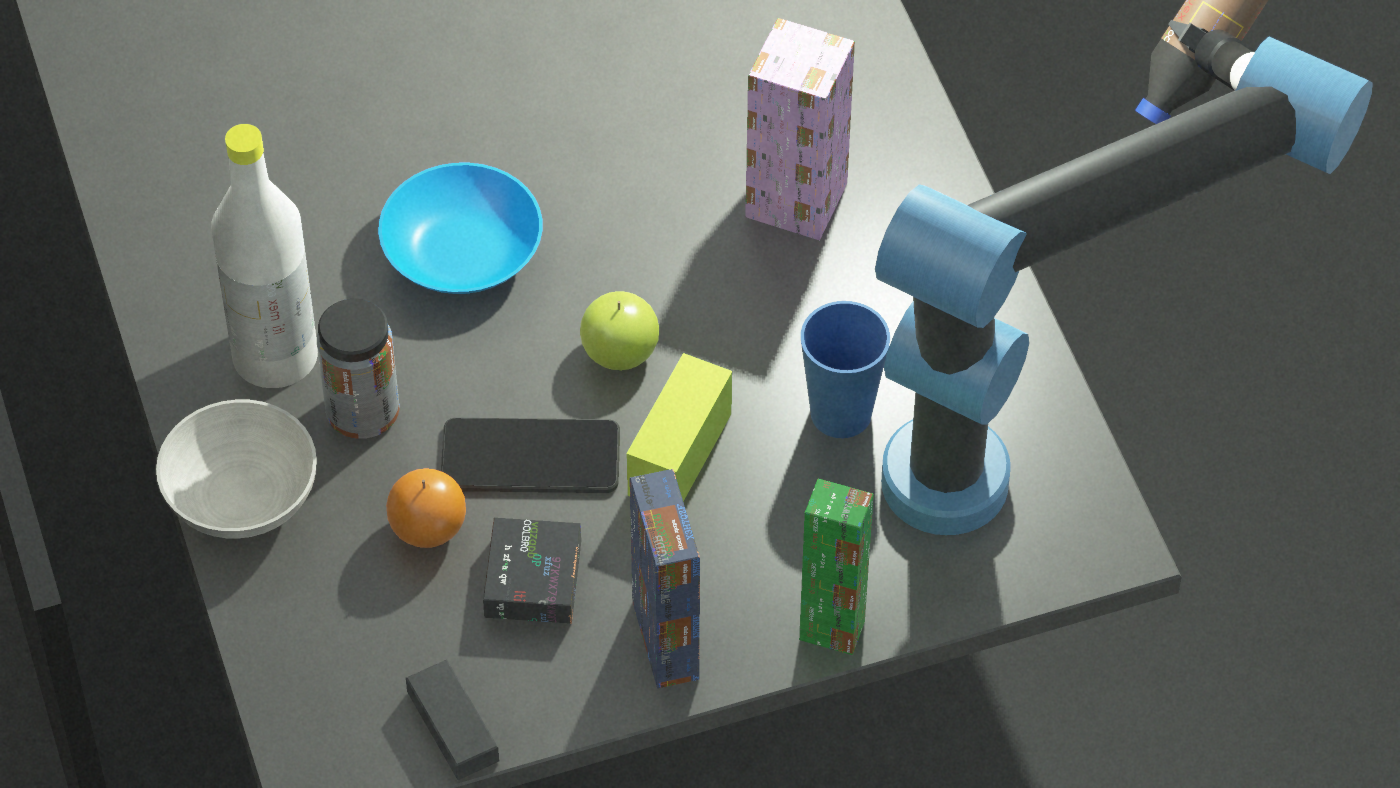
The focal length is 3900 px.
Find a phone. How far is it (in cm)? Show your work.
Position in the image: (532, 454)
Edges: (442, 454), (618, 456)
Apparent span = sqrt((618 - 442)**2 + (456 - 454)**2) = 176 px
Actual span ~ 15.3 cm
Distance from the camera = focal length * actual span / apparent span = 3900 * 15.3 / 176 = 339.0 cm
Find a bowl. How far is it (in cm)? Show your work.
Position in the image: (460, 227)
Edges: (379, 228), (541, 228)
Apparent span = 541 - 379 = 162 px
Actual span ~ 14.5 cm
Distance from the camera = focal length * actual span / apparent span = 3900 * 14.5 / 162 = 349.1 cm
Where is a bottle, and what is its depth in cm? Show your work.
Position in the image: (262, 270)
Edges: (217, 262), (304, 249)
Apparent span = sqrt((304 - 217)**2 + (262 - 249)**2) = 88 px
Actual span ~ 7.4 cm
Distance from the camera = focal length * actual span / apparent span = 3900 * 7.4 / 88 = 328.0 cm
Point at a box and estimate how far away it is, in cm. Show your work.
Position in the image: (532, 570)
Edges: (528, 620), (535, 520)
Apparent span = sqrt((535 - 528)**2 + (620 - 520)**2) = 100 px
Actual span ~ 8.9 cm
Distance from the camera = focal length * actual span / apparent span = 3900 * 8.9 / 100 = 347.1 cm
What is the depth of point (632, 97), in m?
3.633
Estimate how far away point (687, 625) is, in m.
3.191
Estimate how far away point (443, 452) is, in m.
3.390
